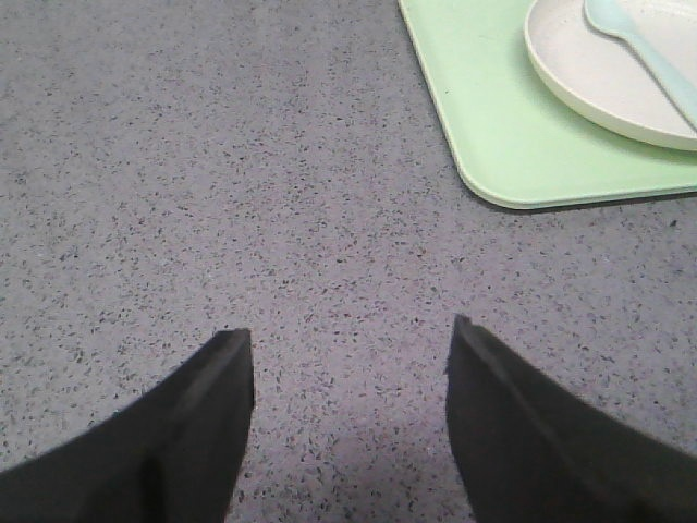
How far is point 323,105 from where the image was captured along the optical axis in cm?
37.5

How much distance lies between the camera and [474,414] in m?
0.10

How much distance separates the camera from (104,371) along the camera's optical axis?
0.831 feet

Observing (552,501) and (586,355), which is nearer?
(552,501)

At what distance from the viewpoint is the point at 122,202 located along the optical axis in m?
0.32

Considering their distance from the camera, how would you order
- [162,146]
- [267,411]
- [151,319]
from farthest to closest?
[162,146], [151,319], [267,411]

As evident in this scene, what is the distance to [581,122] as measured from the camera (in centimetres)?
36.2

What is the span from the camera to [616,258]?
297mm

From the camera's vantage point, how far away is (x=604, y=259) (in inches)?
11.66

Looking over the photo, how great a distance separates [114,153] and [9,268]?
95 millimetres

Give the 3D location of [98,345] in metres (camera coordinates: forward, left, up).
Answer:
(0.261, 0.122, -0.053)

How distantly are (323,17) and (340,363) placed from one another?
30.6 centimetres

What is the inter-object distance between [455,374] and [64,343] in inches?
8.66

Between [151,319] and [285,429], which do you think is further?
[151,319]

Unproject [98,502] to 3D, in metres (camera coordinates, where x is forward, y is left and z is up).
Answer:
(0.061, 0.028, -0.030)

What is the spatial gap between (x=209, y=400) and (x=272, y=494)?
0.507 feet

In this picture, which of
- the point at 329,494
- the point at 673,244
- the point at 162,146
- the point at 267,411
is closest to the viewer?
the point at 329,494

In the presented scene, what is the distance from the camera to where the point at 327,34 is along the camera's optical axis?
42.9cm

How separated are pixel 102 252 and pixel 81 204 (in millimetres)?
41

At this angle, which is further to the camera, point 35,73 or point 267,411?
point 35,73

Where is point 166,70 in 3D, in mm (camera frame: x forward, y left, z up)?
(398, 136, 123)

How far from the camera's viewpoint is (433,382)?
251 millimetres
